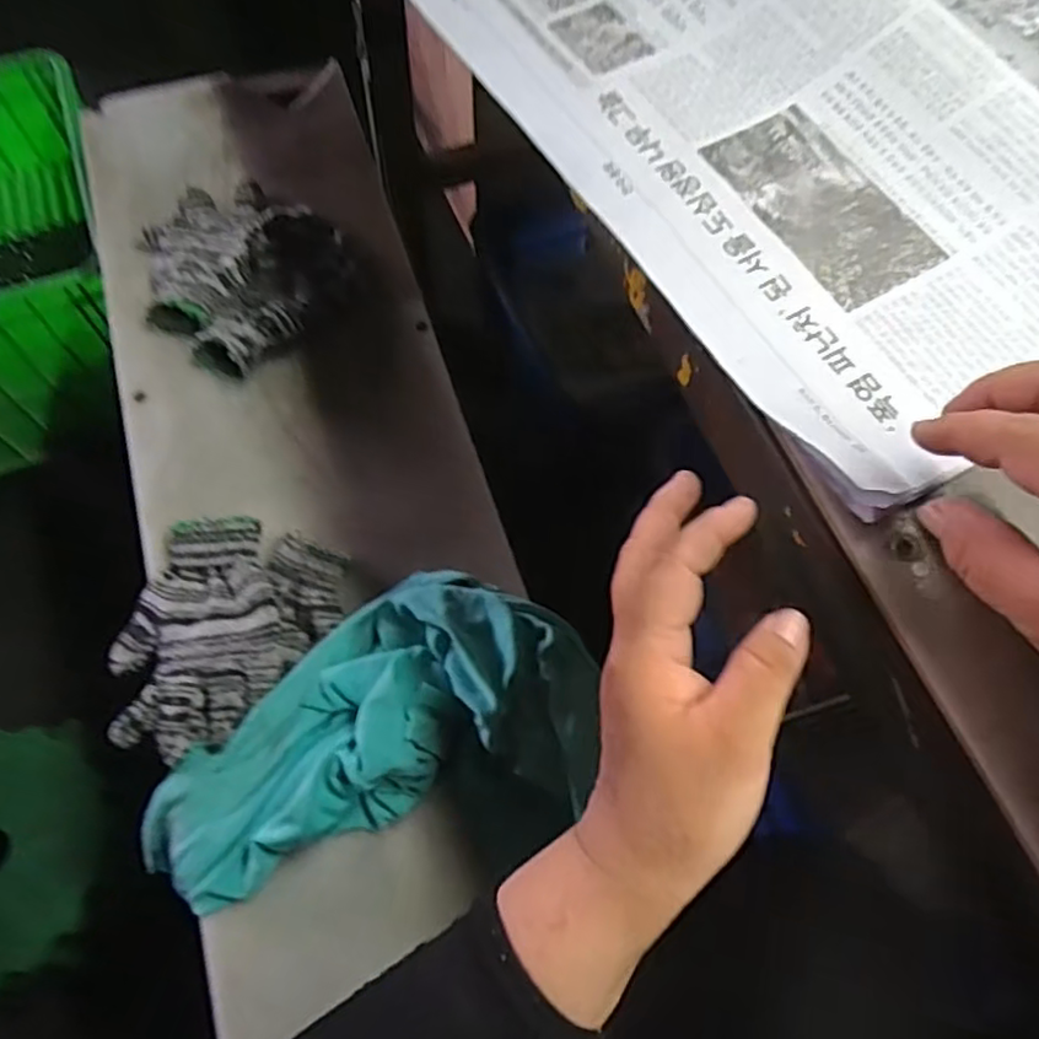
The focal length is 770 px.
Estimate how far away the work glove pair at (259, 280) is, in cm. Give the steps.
Edge pixels: (195, 362), (335, 224)
True span ≈ 19.5 cm
Apparent span = √((335 − 195)² + (362 − 224)²) = 197 px
Depth = focal length × true span / apparent span = 770 × 19.5 / 197 = 76.2 cm
